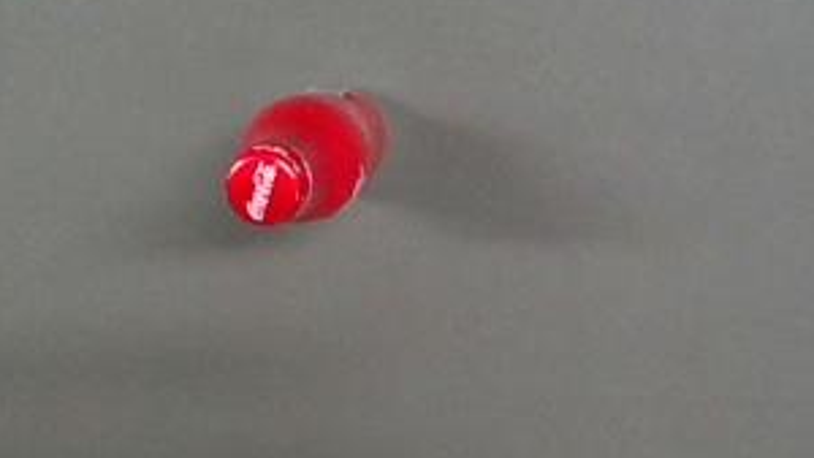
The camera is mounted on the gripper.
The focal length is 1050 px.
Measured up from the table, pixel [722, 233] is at 0 cm.
